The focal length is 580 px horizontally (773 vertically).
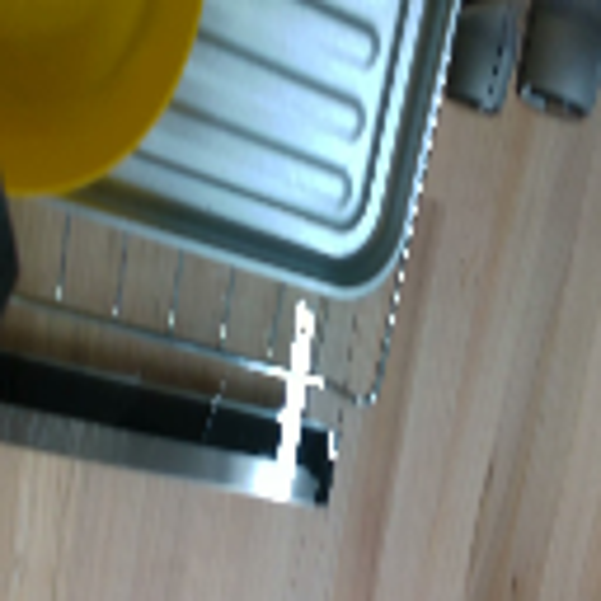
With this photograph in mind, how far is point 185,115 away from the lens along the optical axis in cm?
22.7

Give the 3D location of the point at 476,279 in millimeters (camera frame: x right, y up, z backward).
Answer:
(115, 10, -380)

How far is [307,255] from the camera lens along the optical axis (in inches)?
9.74

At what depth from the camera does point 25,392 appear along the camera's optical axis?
0.324 m

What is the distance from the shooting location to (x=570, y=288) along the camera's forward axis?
0.396m

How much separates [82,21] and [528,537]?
386 mm

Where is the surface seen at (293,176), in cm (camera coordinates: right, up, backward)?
(-0.3, 3.8, -24.1)

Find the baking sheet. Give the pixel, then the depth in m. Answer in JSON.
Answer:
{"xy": [274, 152], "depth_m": 0.238}

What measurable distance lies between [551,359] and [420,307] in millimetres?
103

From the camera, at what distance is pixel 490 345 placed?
391 mm

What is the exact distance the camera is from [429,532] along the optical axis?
41.0 centimetres

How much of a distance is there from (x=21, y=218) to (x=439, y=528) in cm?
30.7

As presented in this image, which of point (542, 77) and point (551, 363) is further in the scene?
point (551, 363)

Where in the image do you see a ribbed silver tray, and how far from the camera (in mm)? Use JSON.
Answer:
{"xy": [316, 143], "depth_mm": 241}

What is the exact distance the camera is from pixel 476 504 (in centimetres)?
41.3

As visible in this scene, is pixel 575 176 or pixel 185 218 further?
pixel 575 176

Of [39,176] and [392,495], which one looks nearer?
[39,176]

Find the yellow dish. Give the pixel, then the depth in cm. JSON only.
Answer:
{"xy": [82, 82], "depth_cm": 21.5}

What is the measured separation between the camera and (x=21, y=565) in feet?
1.156

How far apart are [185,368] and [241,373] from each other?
0.034m
